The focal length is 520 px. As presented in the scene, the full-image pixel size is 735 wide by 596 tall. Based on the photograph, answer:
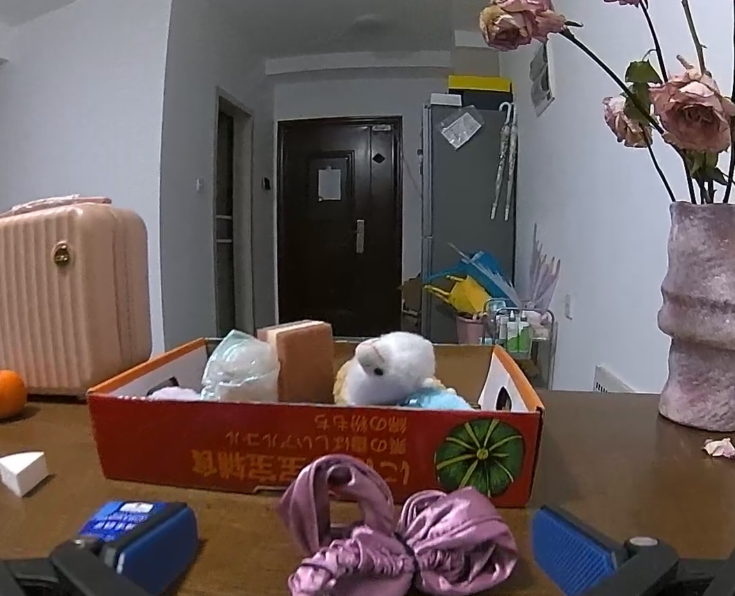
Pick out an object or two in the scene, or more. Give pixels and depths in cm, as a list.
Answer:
- white plush toy (390, 365): 38.4 cm
- bath pouf (240, 369): 38.7 cm
- purple satin scrunchie (400, 553): 23.1 cm
- red cardboard box (296, 449): 33.5 cm
- sponge block (306, 359): 46.1 cm

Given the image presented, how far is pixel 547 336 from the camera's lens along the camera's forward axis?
6.681ft

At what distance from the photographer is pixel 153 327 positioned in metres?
2.88

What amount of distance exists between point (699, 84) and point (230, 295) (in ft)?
13.53

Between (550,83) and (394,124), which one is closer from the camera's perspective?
(550,83)

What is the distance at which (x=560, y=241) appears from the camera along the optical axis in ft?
6.70

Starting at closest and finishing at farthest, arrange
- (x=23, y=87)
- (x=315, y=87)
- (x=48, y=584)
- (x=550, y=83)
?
(x=48, y=584), (x=550, y=83), (x=23, y=87), (x=315, y=87)

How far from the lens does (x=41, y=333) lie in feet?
1.79

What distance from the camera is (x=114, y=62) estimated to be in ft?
8.90

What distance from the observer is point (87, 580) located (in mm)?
64

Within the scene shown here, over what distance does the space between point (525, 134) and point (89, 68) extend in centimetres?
267.6

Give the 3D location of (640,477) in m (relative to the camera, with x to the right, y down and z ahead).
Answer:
(0.228, 0.141, 0.367)

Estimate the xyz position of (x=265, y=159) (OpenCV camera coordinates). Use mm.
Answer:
(-957, -1349, 4771)

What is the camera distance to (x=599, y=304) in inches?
59.97

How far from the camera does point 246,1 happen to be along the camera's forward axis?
3317 mm

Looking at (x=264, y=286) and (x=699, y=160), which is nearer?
(x=699, y=160)

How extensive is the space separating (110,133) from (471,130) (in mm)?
2181

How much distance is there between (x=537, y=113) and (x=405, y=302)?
2.73 meters
